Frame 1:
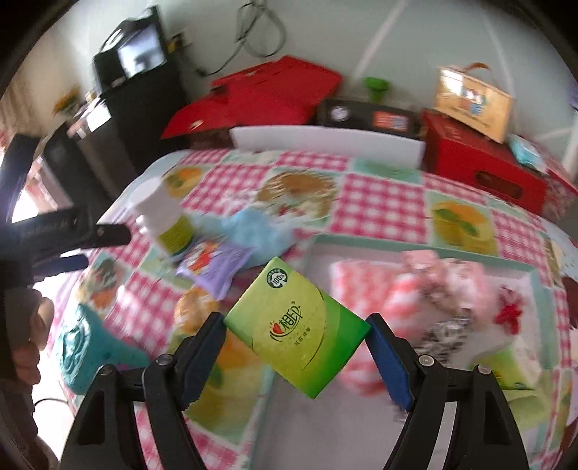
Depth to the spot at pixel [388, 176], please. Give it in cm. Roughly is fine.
30
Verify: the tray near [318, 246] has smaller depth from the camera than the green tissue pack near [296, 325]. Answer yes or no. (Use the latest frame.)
no
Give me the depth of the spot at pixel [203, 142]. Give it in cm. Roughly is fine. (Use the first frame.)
64
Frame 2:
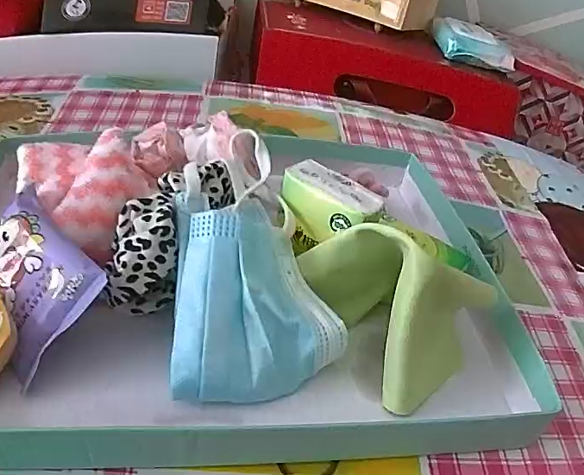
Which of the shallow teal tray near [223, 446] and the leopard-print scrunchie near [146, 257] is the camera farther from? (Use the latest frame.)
leopard-print scrunchie
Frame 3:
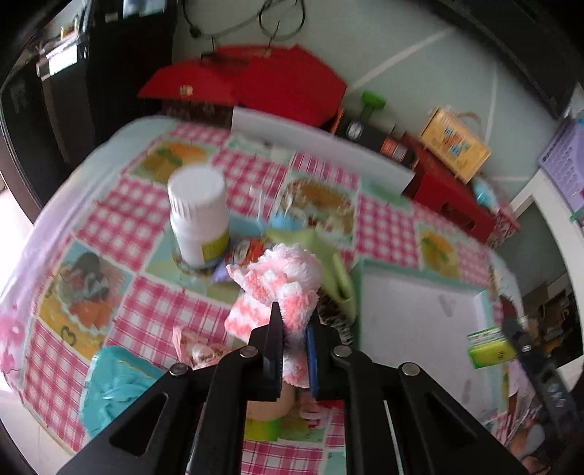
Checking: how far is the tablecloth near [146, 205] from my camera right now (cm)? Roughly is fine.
25
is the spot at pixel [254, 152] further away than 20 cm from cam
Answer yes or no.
yes
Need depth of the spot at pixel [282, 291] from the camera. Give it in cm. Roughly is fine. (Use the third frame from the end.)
10
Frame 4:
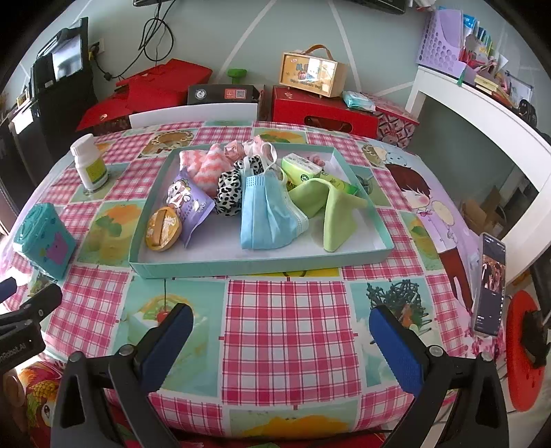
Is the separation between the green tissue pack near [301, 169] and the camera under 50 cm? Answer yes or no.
yes
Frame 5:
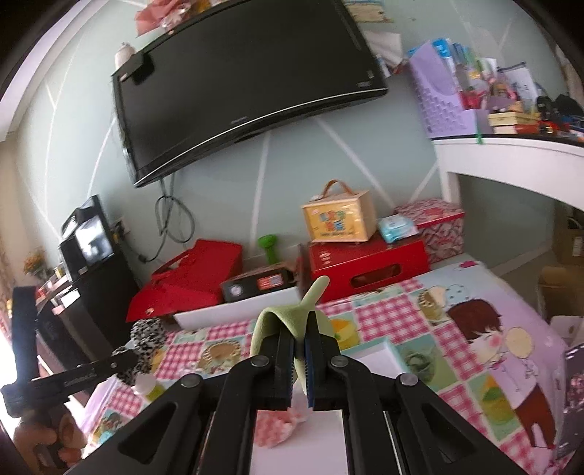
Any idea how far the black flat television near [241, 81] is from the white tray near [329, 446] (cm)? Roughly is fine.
84
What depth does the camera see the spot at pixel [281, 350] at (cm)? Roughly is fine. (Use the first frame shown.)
9
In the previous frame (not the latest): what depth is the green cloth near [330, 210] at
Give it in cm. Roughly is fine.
21
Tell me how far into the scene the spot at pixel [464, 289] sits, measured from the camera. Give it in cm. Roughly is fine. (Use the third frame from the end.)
30
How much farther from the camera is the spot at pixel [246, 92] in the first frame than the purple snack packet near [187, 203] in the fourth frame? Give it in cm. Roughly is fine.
14
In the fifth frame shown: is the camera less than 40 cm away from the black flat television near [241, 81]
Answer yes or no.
no
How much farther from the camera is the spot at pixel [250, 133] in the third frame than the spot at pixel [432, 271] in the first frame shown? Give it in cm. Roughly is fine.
26
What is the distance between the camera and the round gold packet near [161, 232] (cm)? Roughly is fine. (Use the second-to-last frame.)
21
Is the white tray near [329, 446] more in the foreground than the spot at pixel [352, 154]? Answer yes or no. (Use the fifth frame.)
yes
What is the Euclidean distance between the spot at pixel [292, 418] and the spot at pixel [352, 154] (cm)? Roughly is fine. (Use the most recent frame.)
76
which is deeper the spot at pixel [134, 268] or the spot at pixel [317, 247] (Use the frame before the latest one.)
spot at pixel [317, 247]
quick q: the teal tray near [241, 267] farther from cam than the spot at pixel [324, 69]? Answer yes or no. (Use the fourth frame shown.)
no
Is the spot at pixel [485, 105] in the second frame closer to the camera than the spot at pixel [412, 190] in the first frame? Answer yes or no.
no
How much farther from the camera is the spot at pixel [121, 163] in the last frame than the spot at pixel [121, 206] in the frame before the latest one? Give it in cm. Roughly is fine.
47
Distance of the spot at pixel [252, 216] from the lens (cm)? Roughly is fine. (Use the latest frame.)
81
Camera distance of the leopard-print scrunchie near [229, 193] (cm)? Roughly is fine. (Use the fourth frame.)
22
